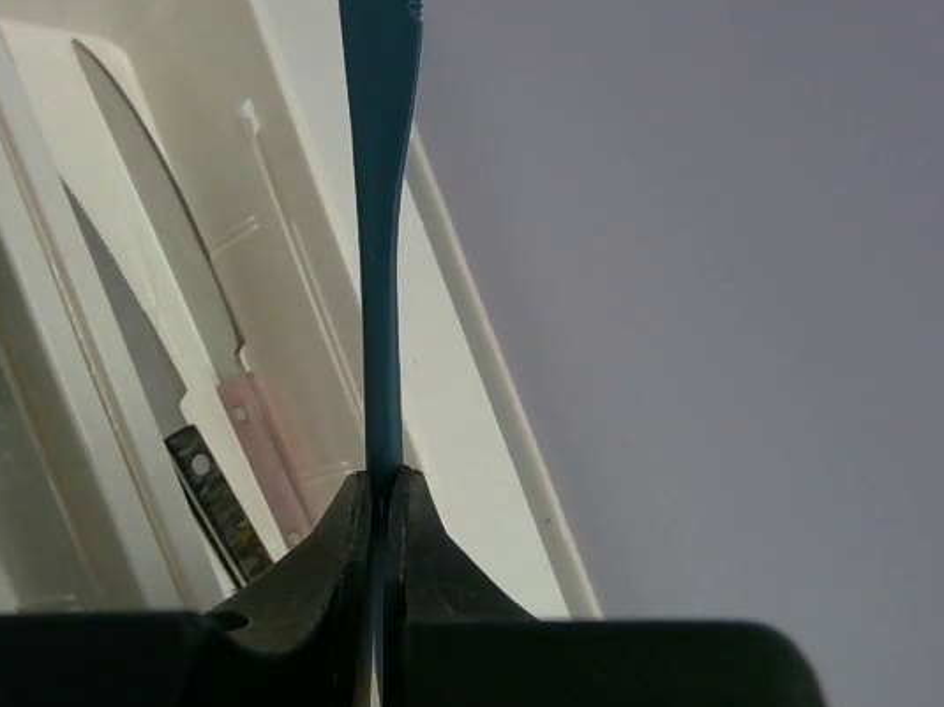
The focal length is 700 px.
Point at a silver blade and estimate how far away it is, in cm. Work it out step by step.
Location: (187, 254)
Opposite edges: (101, 62), (239, 375)
Apparent size = sqrt((239 - 101)**2 + (375 - 62)**2) = 342 px
Physical size ~ 11.4 cm
Distance = focal length * physical size / apparent size = 700 * 11.4 / 342 = 23.3 cm
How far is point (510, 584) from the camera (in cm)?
34.3
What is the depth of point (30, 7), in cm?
20.9
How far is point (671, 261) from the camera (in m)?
0.360
